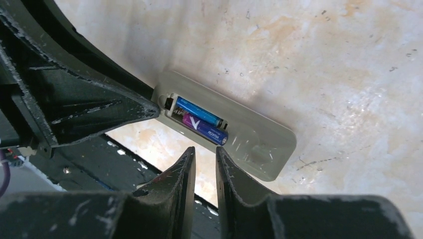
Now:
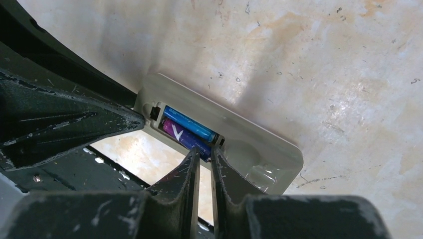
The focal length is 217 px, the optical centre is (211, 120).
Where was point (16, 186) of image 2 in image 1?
[47, 178]
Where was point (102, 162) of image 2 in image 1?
[123, 153]
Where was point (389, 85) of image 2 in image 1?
[371, 74]
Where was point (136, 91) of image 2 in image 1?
[153, 87]
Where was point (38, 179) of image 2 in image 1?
[67, 171]
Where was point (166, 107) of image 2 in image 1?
[179, 98]
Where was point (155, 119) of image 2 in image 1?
[169, 109]
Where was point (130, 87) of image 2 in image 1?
[148, 83]
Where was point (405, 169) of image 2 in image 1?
[392, 149]
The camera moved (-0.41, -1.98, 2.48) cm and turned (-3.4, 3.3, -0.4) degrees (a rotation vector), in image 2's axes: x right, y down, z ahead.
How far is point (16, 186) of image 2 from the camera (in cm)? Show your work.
Same point in image 1: (47, 178)
Lens distortion: small
With the camera's turn undone = (47, 178) rotated by (3.4, -3.3, 0.4) degrees = (29, 166)
Parallax in y = 166 - 186 = -20 px
Pixels from centre = 166 - 120 = 46 px
Depth = (focal length × move down - pixels from centre × move ahead) / parallax = (217 × (-1.98) - 46 × 2.48) / (-20) = (-429.66 - 114.08) / (-20) = -543.74 / (-20) = 27.2 cm
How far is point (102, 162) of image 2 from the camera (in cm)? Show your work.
Same point in image 1: (123, 153)
Lens distortion: small
With the camera's turn undone = (123, 153) rotated by (3.4, -3.3, 0.4) degrees = (109, 140)
Parallax in y = 140 - 162 = -22 px
Pixels from centre = 140 - 120 = 20 px
Depth = (focal length × move down - pixels from centre × move ahead) / parallax = (217 × (-1.98) - 20 × 2.48) / (-22) = (-429.66 - 49.6) / (-22) = -479.26 / (-22) = 21.8 cm
